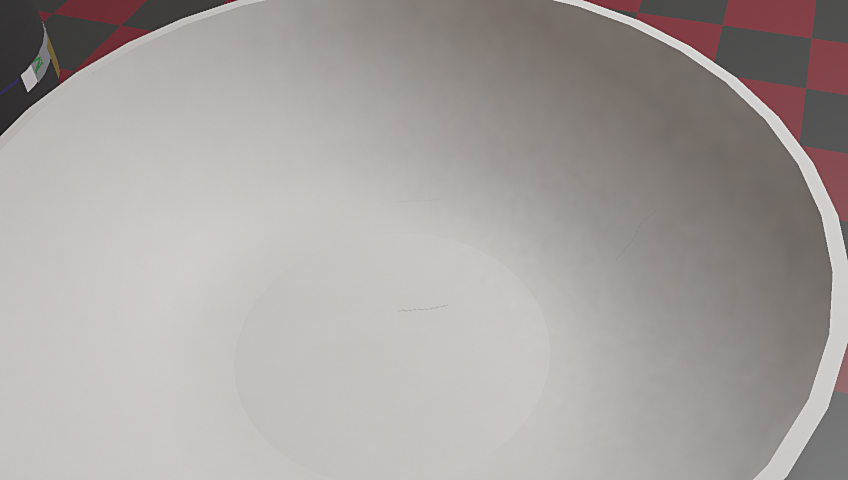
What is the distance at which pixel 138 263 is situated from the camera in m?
0.217

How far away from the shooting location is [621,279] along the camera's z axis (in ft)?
0.702

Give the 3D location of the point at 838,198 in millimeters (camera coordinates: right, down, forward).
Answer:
(108, -11, 244)

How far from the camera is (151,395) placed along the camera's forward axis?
7.79 inches

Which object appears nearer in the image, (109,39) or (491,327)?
(491,327)

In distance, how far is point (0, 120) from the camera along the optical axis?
263 mm

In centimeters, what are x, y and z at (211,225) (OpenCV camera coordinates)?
(-5.2, -0.4, 23.1)

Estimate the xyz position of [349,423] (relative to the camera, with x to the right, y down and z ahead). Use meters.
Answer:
(-0.016, 0.039, 0.197)

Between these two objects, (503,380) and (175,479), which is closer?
(175,479)

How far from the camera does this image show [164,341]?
0.687 feet

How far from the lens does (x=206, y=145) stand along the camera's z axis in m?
0.235

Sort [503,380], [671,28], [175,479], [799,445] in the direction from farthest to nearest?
[671,28]
[503,380]
[175,479]
[799,445]

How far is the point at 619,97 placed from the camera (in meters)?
0.226

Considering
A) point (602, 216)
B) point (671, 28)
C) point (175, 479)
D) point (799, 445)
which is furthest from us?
point (671, 28)

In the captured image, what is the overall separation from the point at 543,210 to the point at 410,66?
5.2 cm

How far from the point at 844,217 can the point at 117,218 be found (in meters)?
0.180

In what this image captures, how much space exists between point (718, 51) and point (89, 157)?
0.624 feet

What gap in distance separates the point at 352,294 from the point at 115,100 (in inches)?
2.86

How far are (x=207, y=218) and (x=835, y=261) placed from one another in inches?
5.62

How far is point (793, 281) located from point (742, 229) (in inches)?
0.88

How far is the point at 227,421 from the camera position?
7.78 inches

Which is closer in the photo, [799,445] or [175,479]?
[799,445]

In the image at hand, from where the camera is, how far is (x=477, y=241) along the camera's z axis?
232 millimetres
